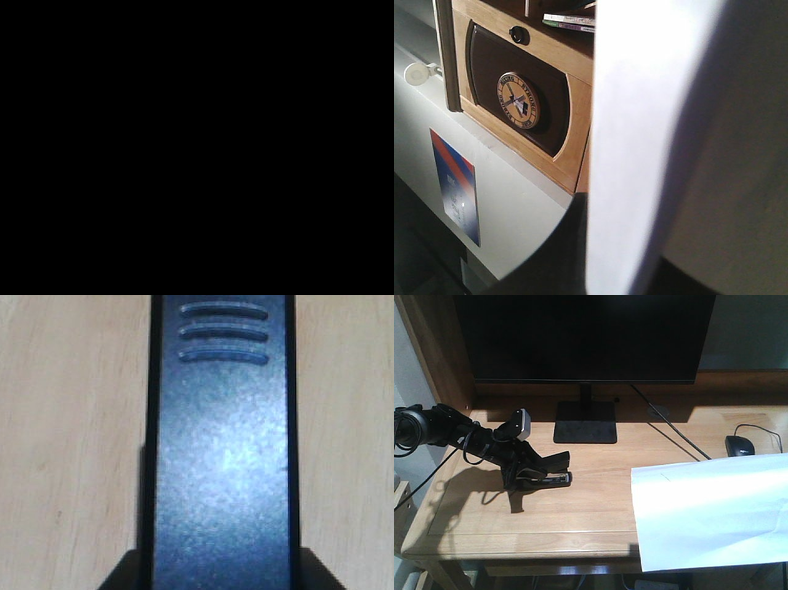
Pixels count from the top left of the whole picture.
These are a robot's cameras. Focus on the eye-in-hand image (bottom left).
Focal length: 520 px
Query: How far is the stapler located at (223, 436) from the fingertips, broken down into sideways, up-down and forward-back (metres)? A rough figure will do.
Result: 0.00 m right, 0.04 m up, 0.01 m back
